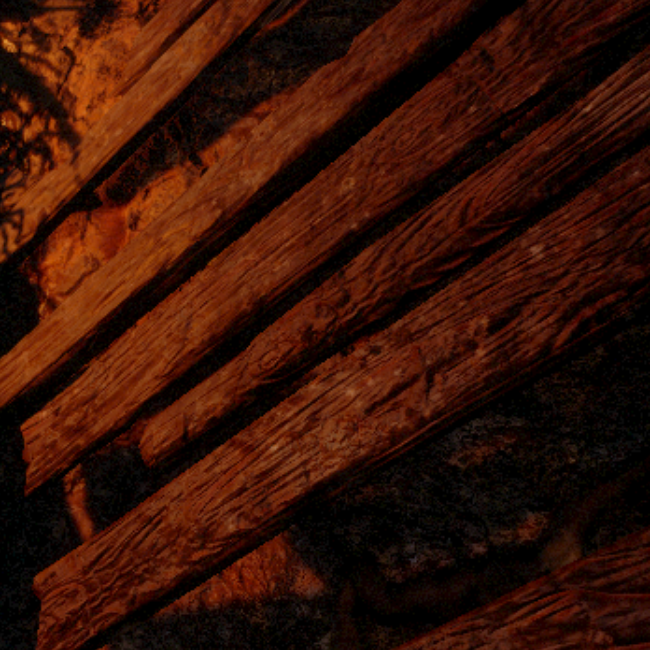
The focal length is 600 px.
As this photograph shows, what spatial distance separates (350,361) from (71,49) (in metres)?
1.92

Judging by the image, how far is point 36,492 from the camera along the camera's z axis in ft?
5.33

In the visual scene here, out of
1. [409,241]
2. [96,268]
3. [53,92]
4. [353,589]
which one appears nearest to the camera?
[409,241]

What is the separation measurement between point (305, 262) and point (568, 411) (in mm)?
712

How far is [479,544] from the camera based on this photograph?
138cm

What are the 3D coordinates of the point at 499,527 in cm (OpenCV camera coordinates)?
(40, 47, 138)

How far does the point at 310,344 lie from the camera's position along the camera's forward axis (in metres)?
1.31

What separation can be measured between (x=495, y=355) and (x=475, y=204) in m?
0.33

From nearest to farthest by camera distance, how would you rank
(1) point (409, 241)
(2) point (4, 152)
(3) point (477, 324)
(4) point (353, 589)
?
(3) point (477, 324) < (1) point (409, 241) < (4) point (353, 589) < (2) point (4, 152)

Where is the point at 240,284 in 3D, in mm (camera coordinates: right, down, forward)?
(-218, -96, 1493)

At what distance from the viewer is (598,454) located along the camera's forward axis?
4.50ft

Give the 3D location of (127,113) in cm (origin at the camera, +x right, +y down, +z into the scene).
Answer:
(-71, -75, 213)

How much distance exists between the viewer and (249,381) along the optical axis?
53.5 inches

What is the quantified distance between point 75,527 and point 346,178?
4.20ft

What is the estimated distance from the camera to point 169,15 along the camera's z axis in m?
2.25

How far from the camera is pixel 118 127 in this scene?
213cm

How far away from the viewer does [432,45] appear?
57.5 inches

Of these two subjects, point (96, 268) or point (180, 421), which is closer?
point (180, 421)

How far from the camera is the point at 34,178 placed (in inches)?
92.6

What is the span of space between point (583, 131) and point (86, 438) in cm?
137

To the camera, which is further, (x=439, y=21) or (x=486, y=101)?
(x=439, y=21)

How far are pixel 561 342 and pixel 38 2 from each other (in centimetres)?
253

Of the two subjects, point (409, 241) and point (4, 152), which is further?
point (4, 152)
